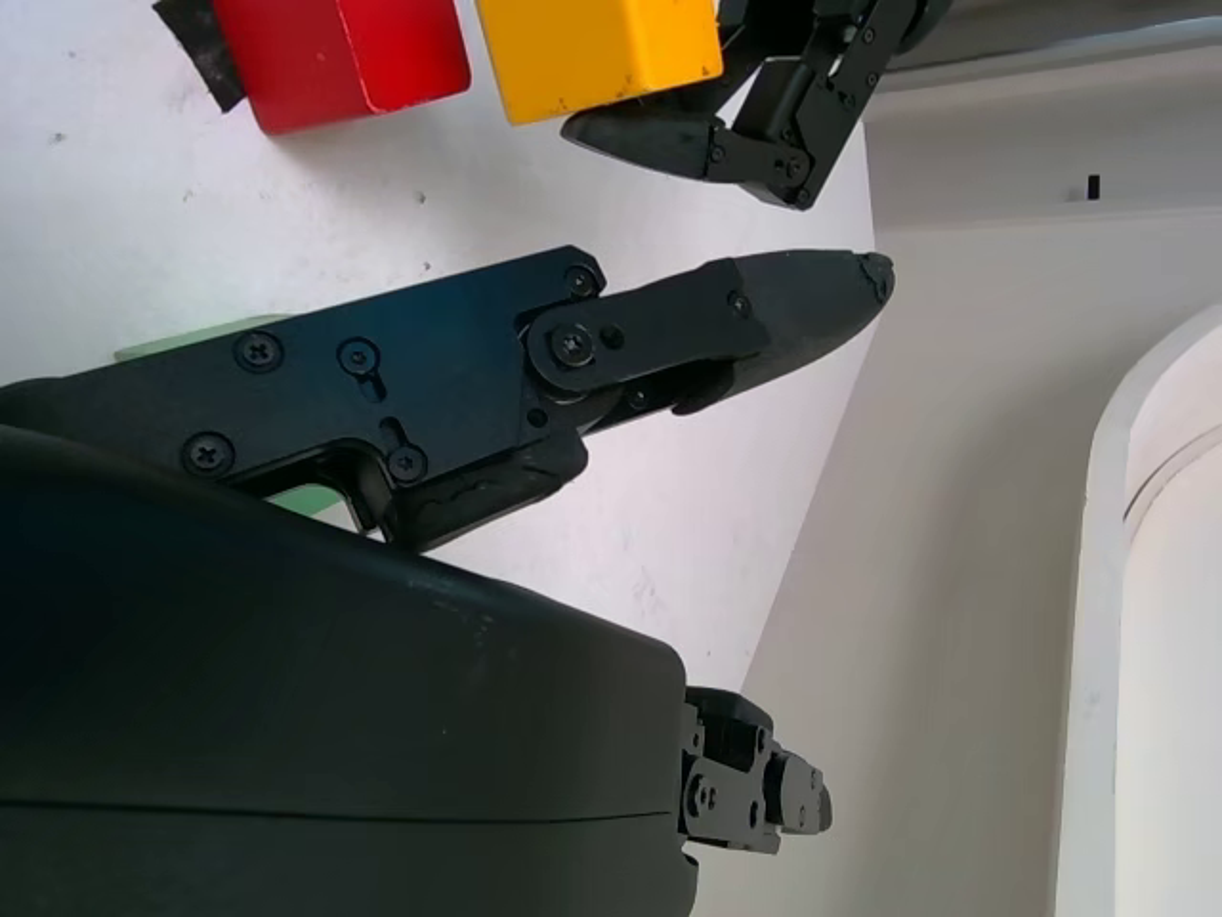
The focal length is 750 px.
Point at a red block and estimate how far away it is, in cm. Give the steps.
Pixel: (319, 62)
Endpoints: (237, 66), (468, 66)
Apparent span = 468 - 237 = 231 px
Real span ≈ 6.7 cm
Distance = focal length · real span / apparent span = 750 · 6.7 / 231 = 21.8 cm
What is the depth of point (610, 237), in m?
0.414
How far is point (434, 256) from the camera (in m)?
0.303
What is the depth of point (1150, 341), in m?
1.294
